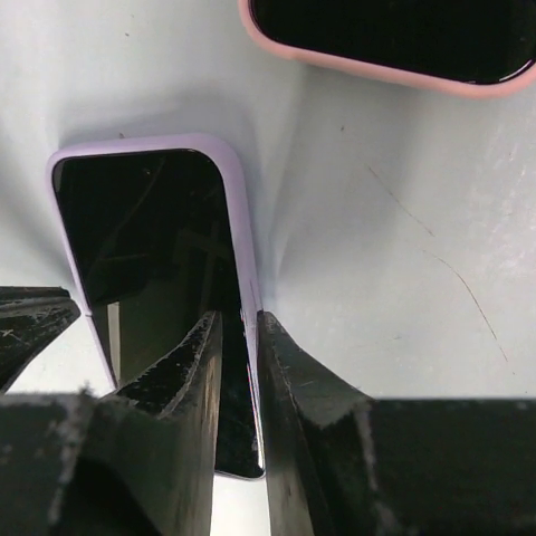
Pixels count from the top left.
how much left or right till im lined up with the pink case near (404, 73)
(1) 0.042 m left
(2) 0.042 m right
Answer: 2
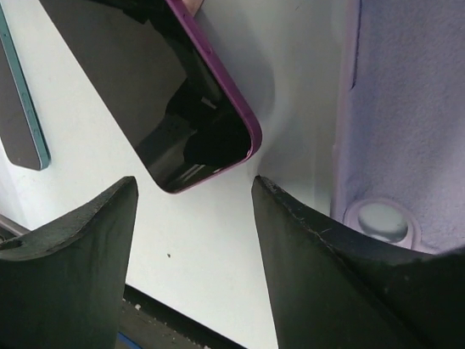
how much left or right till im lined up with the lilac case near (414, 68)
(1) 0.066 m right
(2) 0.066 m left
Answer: 1
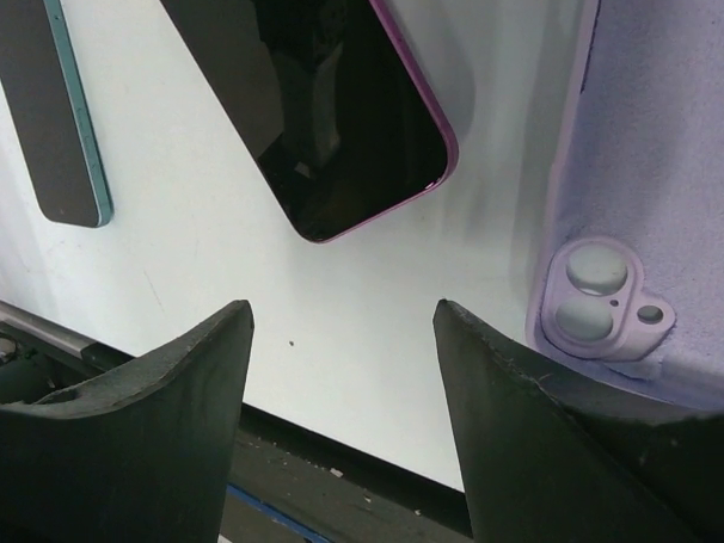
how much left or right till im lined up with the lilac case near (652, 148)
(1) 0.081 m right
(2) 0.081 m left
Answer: 1
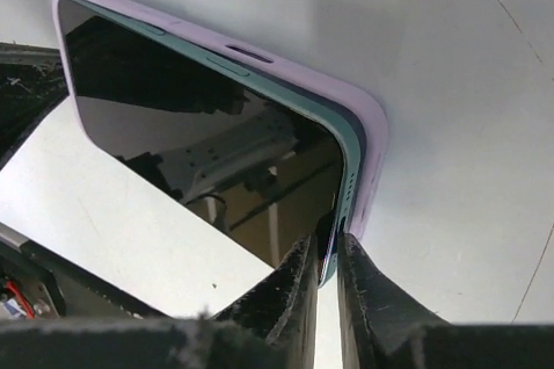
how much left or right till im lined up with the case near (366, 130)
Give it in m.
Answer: 0.014 m right
